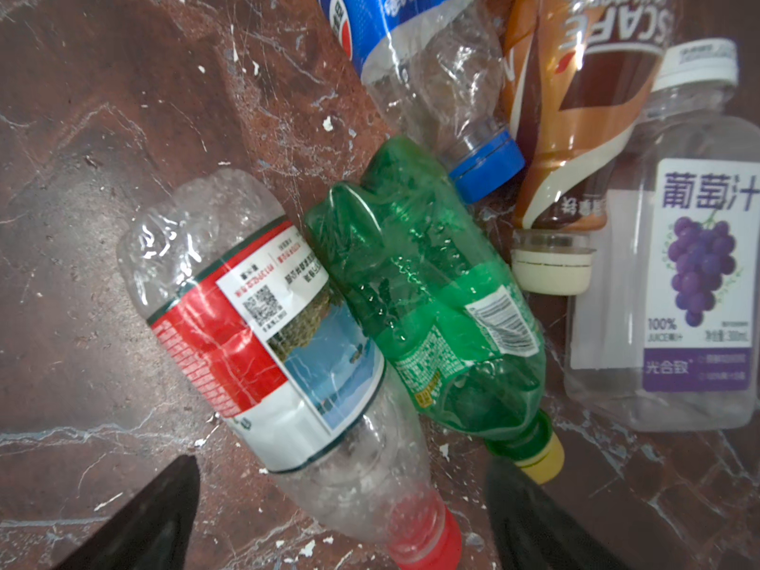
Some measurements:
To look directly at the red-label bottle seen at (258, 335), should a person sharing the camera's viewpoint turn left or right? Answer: Left
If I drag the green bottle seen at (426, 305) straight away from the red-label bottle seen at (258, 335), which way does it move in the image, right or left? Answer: Right
